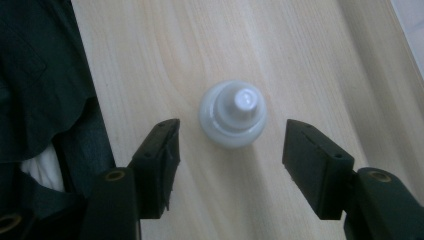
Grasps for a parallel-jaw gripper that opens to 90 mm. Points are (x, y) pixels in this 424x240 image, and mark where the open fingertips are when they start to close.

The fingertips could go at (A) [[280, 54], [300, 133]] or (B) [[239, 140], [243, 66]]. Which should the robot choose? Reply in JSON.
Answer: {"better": "B", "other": "misses"}

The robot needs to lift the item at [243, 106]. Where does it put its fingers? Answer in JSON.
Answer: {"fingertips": [[225, 145], [255, 61]]}

